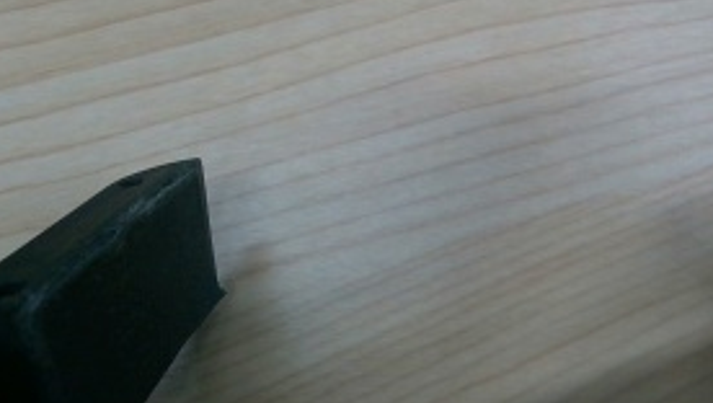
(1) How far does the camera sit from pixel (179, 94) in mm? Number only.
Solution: 122
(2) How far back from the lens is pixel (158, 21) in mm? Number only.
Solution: 130
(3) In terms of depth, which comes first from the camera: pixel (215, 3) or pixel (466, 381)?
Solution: pixel (466, 381)
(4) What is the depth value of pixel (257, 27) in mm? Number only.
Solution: 126
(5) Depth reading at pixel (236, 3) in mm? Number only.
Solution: 129
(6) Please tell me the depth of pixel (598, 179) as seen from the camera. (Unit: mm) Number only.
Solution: 102
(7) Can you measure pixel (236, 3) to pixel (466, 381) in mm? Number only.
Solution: 94
